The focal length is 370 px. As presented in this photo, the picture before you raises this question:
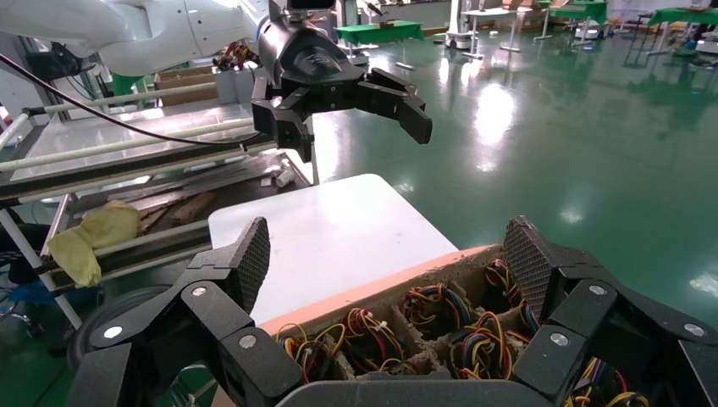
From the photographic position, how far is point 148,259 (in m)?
1.416

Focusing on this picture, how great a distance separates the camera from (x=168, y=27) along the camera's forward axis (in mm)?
475

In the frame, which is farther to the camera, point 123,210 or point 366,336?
point 123,210

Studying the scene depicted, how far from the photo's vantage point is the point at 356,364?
0.418 m

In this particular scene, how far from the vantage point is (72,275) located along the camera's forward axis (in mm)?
1226

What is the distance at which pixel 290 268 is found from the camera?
33.38 inches

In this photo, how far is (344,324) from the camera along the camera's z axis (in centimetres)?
43.9

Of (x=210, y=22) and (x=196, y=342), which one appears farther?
(x=210, y=22)

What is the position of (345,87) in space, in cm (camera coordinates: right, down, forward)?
(-1.4, -10.9, 33.6)

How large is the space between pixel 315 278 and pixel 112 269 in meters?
1.012

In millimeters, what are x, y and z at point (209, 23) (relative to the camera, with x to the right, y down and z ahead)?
(-198, -240, 479)

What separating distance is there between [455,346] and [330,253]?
0.503m

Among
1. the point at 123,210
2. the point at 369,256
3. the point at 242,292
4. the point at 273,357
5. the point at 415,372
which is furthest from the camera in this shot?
the point at 123,210

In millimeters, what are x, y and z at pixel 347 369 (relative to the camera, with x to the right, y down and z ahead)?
(-15, 173, 394)

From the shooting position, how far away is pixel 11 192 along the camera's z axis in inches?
42.66

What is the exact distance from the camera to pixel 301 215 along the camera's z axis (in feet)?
3.368

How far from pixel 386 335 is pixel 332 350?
6.6 centimetres

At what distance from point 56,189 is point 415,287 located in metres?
1.215

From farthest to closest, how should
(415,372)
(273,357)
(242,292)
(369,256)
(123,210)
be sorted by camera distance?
1. (123,210)
2. (369,256)
3. (415,372)
4. (242,292)
5. (273,357)

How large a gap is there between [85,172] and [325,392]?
1398 millimetres

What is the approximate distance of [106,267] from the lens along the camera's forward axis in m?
1.380

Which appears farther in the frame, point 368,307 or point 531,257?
point 368,307

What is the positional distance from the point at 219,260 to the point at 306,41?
0.291 metres
